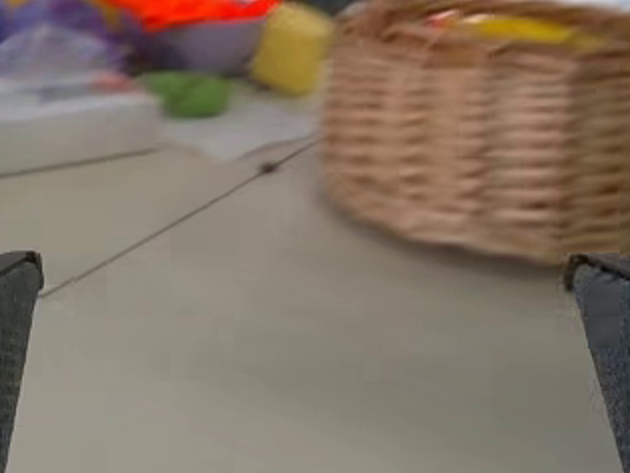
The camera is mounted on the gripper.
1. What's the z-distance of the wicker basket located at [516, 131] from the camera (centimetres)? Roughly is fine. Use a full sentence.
From where the picture was taken, the wicker basket located at [516, 131] is about 36 cm away.
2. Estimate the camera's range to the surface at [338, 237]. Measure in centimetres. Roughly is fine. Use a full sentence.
From where the picture was taken, the surface at [338, 237] is about 41 cm away.
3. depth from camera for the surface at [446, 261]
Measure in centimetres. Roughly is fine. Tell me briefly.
The depth of the surface at [446, 261] is 40 cm.
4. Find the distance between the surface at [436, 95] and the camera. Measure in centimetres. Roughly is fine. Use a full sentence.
The distance from the camera to the surface at [436, 95] is 37 cm.
